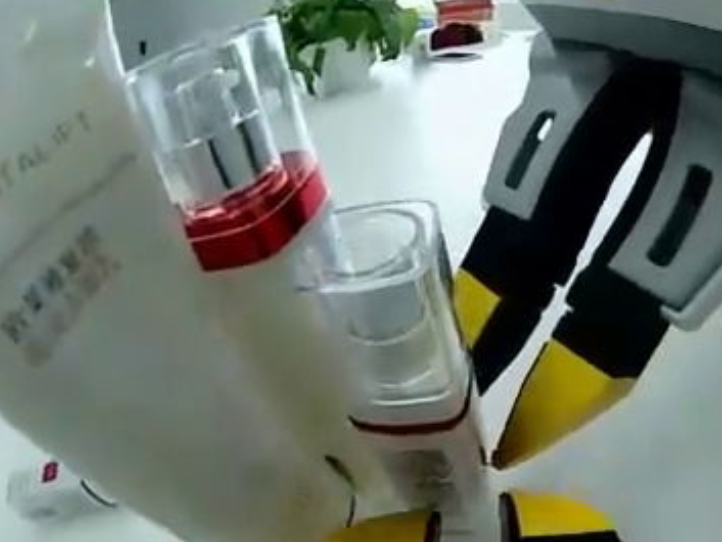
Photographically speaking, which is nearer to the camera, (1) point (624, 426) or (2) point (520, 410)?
(2) point (520, 410)

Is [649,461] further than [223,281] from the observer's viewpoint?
Yes

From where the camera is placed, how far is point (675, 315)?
3.02 inches

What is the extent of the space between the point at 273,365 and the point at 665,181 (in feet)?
0.34

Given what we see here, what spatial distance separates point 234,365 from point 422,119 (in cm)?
55.2

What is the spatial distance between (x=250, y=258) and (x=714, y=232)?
0.335ft

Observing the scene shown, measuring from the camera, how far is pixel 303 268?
98mm

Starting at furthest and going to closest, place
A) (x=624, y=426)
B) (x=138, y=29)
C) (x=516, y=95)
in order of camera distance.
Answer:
(x=138, y=29) > (x=516, y=95) > (x=624, y=426)

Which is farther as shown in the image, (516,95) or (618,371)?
(516,95)

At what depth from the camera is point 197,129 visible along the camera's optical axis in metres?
0.09

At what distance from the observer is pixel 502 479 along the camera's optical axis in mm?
148

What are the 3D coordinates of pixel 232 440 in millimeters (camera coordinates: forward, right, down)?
(86, -29, 36)

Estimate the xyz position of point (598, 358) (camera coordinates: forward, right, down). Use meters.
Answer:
(0.090, 0.056, 0.021)

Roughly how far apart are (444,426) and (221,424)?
1.96 inches

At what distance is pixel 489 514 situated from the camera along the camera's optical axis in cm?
13.8

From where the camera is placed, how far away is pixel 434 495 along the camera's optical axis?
114 millimetres

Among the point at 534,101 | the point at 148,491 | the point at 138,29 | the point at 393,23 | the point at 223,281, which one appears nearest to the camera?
the point at 148,491

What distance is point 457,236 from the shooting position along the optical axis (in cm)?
30.1

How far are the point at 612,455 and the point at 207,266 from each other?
0.16 meters

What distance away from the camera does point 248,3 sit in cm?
226.8

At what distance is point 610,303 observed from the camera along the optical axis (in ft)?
0.29

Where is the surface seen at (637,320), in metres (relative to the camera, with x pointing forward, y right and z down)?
(0.084, 0.062, 0.011)

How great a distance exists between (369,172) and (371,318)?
0.39 meters
